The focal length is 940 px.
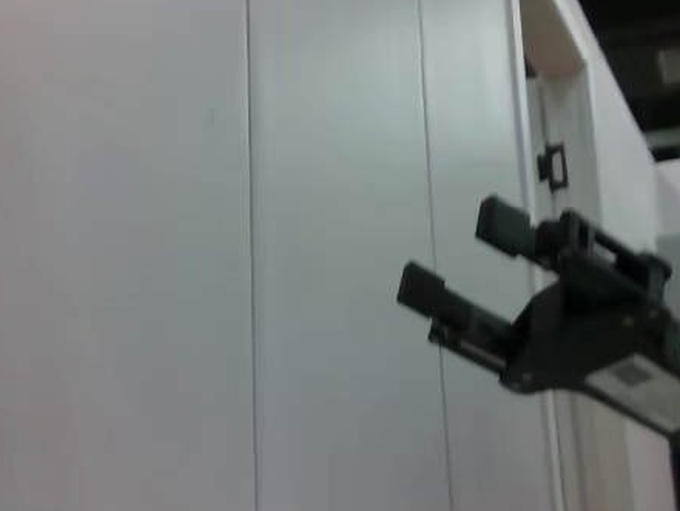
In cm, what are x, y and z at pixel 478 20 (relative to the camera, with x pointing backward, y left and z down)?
(-107.2, -15.9, -26.9)

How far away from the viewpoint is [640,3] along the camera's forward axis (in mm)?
3413

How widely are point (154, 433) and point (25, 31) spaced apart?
0.21m

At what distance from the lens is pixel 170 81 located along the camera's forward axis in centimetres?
52.6

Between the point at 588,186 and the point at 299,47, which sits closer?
the point at 299,47

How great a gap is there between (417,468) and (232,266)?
0.31m

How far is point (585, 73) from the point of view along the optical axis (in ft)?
5.14

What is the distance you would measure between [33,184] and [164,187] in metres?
0.10

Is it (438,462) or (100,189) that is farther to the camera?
(438,462)

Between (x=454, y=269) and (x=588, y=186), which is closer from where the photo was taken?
(x=454, y=269)

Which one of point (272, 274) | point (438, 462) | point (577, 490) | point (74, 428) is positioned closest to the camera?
point (74, 428)

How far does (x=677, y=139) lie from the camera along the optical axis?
12.780 ft

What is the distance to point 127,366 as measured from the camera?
473 mm

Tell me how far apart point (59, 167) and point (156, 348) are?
110 millimetres

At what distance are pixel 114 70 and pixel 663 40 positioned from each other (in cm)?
343.5

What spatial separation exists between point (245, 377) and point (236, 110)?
0.17 metres

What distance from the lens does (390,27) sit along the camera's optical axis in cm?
82.9

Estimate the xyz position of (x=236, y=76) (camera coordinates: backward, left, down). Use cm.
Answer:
(-59.0, 6.5, -11.3)

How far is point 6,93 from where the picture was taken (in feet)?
1.38

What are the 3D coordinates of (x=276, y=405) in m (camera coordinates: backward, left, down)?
(-0.594, 0.040, 0.094)

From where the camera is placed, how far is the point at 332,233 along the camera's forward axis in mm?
686

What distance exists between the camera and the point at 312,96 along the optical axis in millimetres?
679

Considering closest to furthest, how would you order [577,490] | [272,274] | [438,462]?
1. [272,274]
2. [438,462]
3. [577,490]
